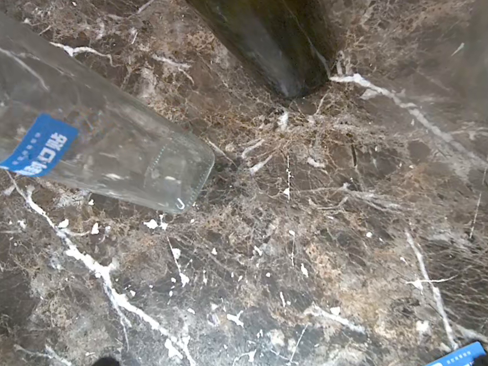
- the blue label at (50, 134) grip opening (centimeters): 1.9
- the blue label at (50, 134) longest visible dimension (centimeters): 3.1
